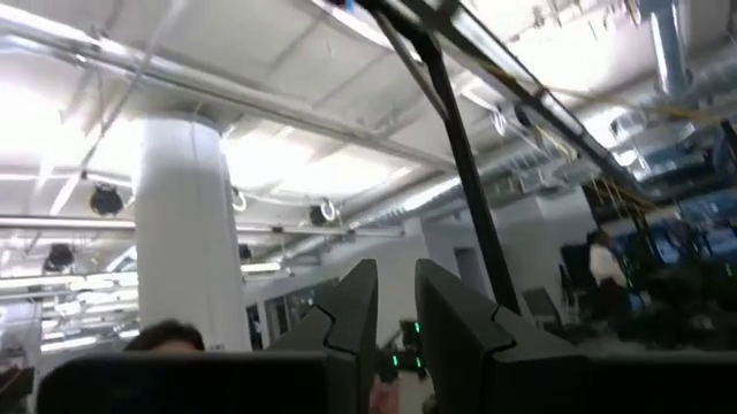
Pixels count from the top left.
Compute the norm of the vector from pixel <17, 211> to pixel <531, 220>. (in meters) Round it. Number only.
5.5
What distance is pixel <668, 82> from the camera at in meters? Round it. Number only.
3.3
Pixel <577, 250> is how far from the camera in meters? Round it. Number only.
4.6
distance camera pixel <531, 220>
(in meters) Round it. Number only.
5.0
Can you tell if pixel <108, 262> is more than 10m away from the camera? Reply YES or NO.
NO
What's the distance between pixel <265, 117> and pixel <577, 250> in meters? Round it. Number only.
4.0
